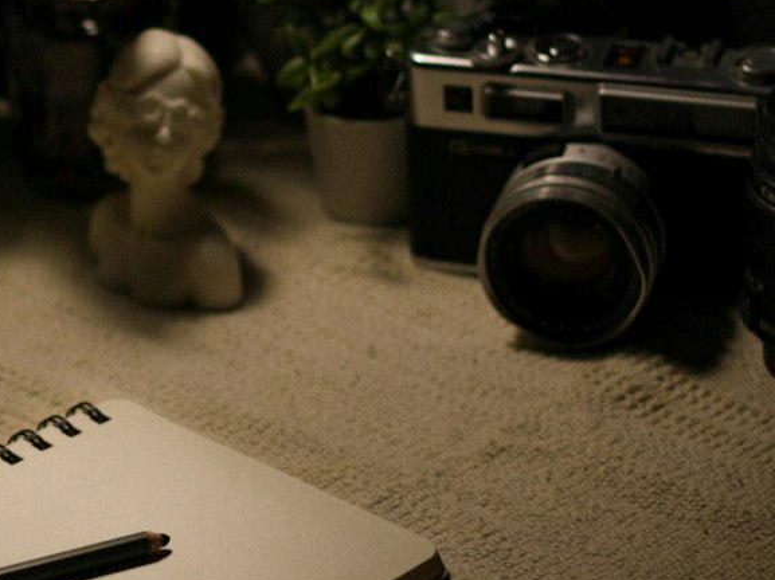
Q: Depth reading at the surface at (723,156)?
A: Somewhere near 117.8 cm.
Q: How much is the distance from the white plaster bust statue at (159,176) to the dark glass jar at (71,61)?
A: The distance is about 9.3 cm.
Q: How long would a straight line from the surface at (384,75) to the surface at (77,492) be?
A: About 24.5 cm.
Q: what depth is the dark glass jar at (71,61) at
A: Its depth is about 128.1 cm.
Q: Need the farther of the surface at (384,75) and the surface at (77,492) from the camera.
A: The surface at (384,75) is the more distant one.
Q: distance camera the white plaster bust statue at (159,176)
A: The camera is 120.5 cm from the white plaster bust statue at (159,176).
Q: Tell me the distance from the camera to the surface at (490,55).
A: Close to 119.2 cm.
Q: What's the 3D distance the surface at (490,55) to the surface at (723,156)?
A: Straight line: 8.4 cm.
